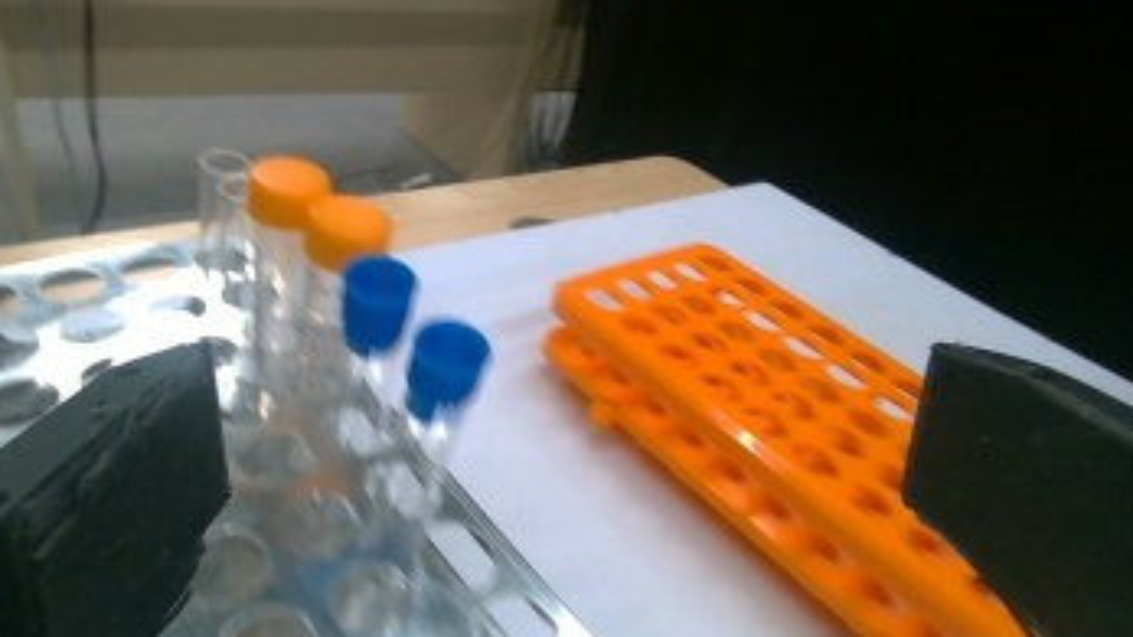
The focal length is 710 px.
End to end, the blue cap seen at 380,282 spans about 21 millimetres.
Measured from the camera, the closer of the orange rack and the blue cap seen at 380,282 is the blue cap.
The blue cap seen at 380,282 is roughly 14 millimetres across.
